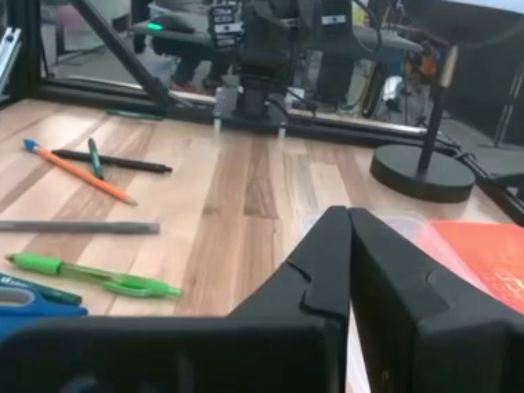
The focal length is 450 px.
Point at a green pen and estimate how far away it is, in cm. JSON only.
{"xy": [134, 287], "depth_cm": 34.3}
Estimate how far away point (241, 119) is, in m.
0.738
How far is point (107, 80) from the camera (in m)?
0.800
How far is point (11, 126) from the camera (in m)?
0.599
